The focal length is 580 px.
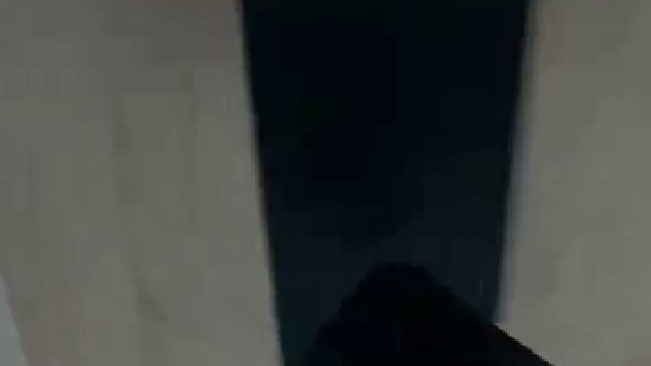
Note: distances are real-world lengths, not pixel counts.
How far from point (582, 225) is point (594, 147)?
28 millimetres

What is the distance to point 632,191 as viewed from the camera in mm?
182

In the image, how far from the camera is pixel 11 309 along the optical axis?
20.4 cm

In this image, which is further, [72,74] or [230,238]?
[230,238]

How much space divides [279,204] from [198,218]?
1.07 inches

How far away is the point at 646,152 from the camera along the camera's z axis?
175 mm

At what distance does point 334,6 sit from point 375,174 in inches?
1.98

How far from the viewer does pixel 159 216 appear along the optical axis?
186mm

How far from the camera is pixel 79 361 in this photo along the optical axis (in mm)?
215

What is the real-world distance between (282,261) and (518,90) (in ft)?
0.29

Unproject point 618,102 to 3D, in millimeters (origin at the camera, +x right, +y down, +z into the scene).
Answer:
(86, -24, 168)

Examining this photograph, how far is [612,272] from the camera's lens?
0.644ft

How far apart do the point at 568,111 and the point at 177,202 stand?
0.12 metres

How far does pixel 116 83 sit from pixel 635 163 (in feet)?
0.52

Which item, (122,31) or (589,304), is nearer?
(122,31)

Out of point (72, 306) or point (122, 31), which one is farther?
point (72, 306)

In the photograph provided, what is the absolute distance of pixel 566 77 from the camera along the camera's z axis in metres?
0.16

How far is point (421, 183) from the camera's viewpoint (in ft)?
0.58

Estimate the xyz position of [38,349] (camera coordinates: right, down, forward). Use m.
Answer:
(-0.104, 0.060, 0.212)

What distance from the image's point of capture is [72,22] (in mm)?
159

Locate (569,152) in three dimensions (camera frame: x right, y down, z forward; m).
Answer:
(0.075, -0.009, 0.175)
